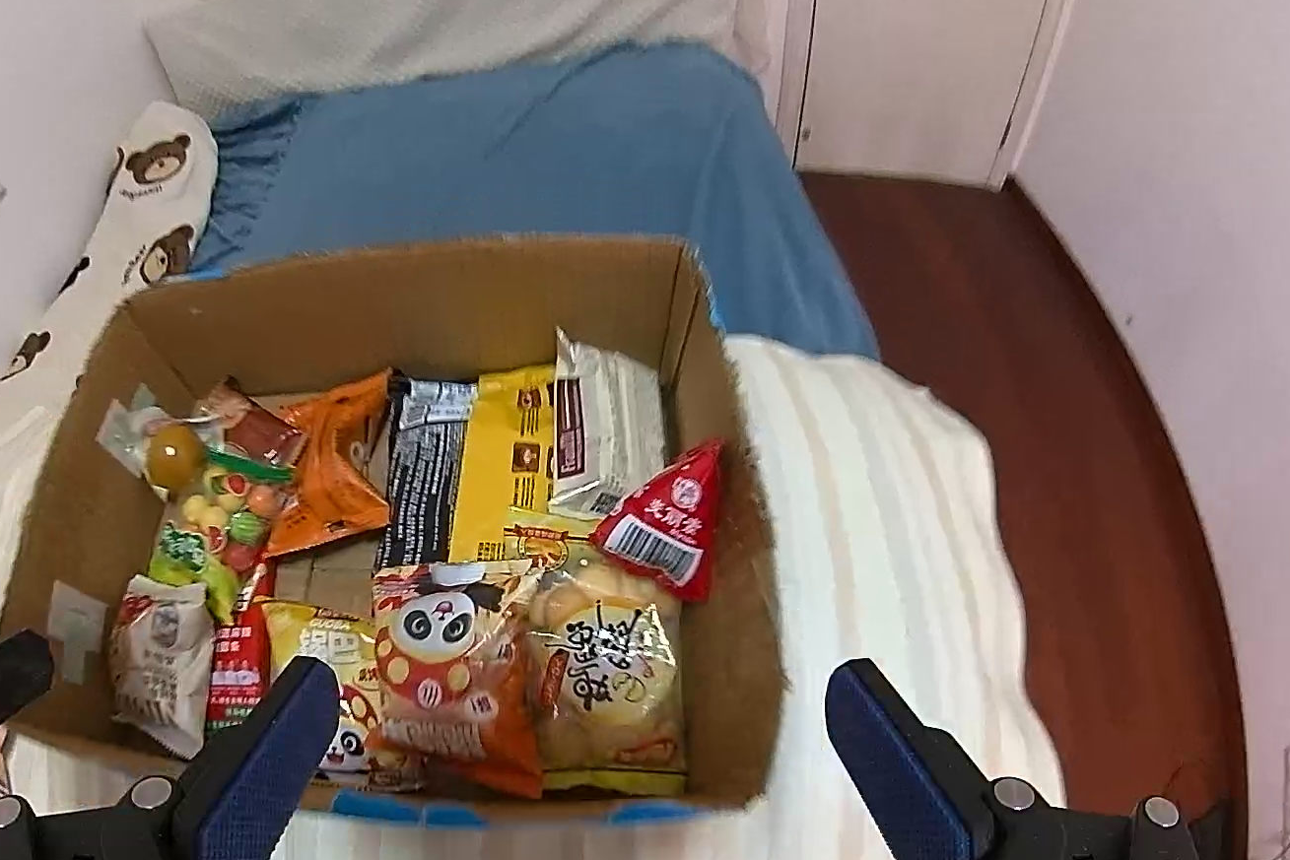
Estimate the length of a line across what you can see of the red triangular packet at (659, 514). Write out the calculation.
Real span: about 4.6 cm
Edges: (614, 509), (715, 521)
Apparent span = sqrt((715 - 614)^2 + (521 - 509)^2) = 102 px
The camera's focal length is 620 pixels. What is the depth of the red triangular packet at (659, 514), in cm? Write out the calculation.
Distance = focal length * real span / apparent span = 620 * 4.6 / 102 = 28.0 cm
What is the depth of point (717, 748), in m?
0.247
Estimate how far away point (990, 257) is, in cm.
143.6
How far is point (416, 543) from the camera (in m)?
0.309
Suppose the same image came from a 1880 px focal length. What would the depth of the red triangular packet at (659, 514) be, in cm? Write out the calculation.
Distance = focal length * real span / apparent span = 1880 * 4.6 / 102 = 84.8 cm
